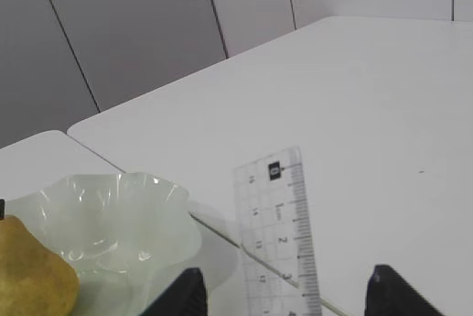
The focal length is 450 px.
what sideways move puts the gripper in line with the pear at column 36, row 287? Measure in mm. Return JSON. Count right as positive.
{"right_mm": -161}
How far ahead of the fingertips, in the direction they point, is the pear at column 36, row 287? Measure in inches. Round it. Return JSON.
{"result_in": 6}
